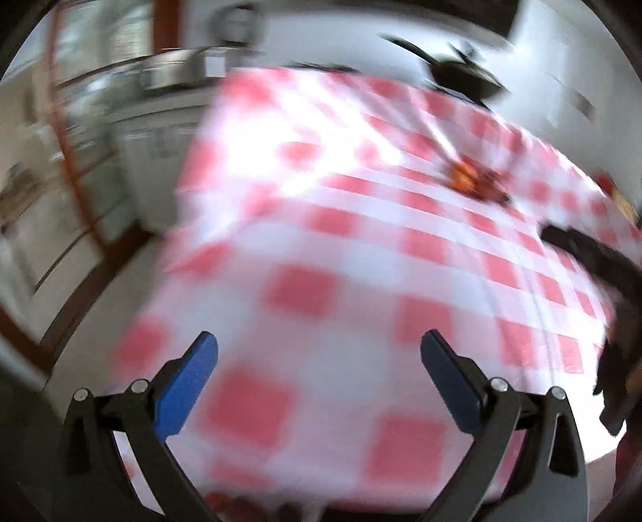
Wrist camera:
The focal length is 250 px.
The spot at pixel 450,258 is at a depth of twenty-seven centimetres.
The spot at pixel 379,64 lies at roughly seventy-nine centimetres from the camera.
In this image, the depth of the spot at pixel 393,388 is roughly sixteen centimetres.
The Euclidean distance from the spot at pixel 450,258 to the spot at pixel 219,64 measures one hundred seven centimetres.
